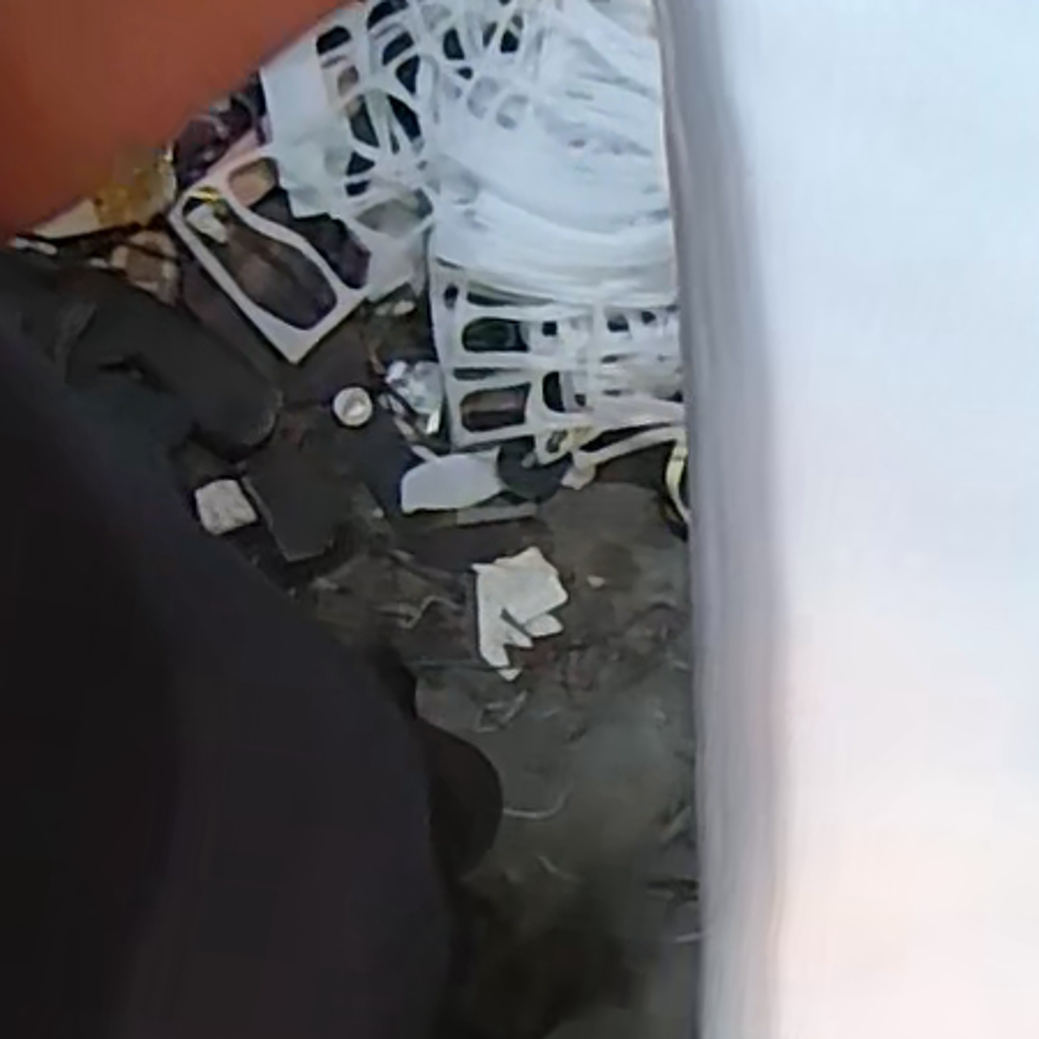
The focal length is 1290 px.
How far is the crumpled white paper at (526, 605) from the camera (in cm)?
148.0
